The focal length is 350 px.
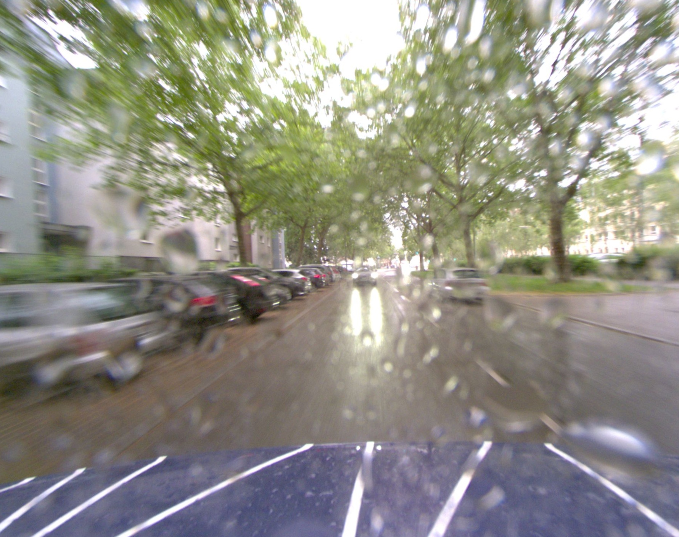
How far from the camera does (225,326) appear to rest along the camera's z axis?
7311mm

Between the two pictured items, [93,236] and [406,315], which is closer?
[406,315]

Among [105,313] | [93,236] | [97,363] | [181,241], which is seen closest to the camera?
[97,363]

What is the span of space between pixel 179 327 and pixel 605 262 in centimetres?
2326

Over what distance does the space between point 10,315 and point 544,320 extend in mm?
10157

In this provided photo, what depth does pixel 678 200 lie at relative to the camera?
27340 millimetres

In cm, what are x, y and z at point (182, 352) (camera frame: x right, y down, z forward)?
(-284, 154, 670)

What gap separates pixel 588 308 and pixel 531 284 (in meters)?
6.84

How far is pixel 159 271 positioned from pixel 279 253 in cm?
3683

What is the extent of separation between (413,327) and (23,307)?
699 cm

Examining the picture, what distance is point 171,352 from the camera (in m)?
6.85

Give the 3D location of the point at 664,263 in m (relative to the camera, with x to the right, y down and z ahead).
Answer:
(15.57, -0.25, 15.13)

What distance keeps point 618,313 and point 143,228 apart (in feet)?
96.7

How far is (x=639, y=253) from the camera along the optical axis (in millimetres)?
16814

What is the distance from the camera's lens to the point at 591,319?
8.45m

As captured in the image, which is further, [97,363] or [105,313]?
[105,313]

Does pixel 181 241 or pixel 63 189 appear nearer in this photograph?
pixel 63 189

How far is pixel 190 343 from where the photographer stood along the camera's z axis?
6.77m

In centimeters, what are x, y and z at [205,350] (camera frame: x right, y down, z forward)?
(-269, 168, 743)

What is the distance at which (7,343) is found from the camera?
4.48 meters

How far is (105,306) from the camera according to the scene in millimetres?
5122

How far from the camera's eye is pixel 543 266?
27363 millimetres

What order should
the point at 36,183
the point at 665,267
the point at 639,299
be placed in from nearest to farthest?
the point at 639,299
the point at 665,267
the point at 36,183
